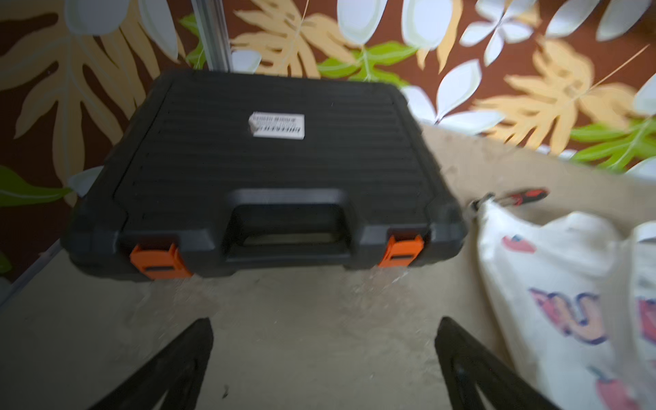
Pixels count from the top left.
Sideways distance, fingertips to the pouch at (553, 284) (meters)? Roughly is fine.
Maybe 0.24m to the right.
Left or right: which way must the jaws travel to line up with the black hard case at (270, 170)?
Left for the black hard case at (270, 170).
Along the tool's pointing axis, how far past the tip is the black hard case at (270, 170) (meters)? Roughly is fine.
Looks like 0.16m.
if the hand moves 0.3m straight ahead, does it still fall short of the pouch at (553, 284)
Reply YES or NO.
NO
